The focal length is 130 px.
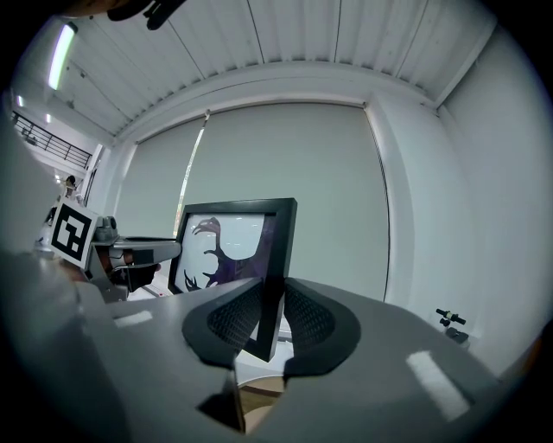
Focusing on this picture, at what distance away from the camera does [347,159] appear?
2.953 ft

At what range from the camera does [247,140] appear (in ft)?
3.428

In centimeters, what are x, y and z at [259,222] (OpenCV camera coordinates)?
(-1.7, 0.5, 12.9)

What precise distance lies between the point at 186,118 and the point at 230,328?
207.9 cm

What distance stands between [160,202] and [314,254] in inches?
60.89

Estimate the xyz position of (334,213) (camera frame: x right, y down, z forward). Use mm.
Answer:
(398, -31, 851)

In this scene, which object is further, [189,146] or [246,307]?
[189,146]

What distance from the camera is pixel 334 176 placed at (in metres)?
0.893

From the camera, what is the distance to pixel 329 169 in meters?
0.907

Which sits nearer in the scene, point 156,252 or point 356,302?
point 356,302

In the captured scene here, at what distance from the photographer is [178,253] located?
0.165 m

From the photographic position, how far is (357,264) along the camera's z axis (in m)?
0.774

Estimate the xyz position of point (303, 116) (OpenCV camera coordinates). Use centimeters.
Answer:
(25.0, -94.1, 102.1)

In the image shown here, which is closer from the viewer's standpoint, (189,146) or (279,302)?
(279,302)

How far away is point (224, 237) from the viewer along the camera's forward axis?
0.455 ft

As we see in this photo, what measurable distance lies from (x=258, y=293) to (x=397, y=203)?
3.536 feet

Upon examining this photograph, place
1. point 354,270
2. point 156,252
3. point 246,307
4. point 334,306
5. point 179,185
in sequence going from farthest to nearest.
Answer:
1. point 179,185
2. point 354,270
3. point 156,252
4. point 246,307
5. point 334,306

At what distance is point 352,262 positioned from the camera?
30.74 inches

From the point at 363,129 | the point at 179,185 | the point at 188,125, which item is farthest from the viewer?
the point at 188,125

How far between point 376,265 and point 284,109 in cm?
155.3

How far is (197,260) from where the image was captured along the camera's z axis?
0.472 ft

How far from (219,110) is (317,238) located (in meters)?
1.669

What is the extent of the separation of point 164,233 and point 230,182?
830mm
